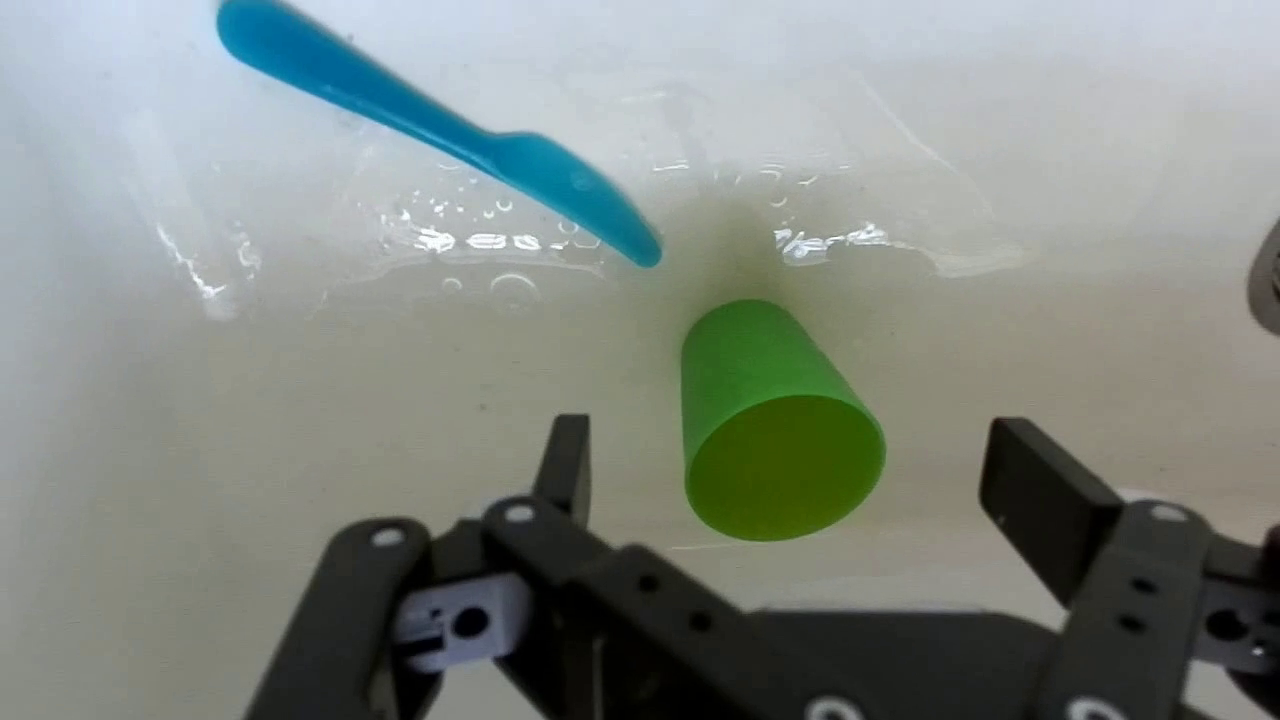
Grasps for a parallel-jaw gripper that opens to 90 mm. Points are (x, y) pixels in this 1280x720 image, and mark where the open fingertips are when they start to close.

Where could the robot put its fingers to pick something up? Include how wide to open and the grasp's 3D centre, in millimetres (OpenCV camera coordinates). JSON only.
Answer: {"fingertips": [[661, 452], [876, 383]], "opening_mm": 90, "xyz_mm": [49, 22, 296]}

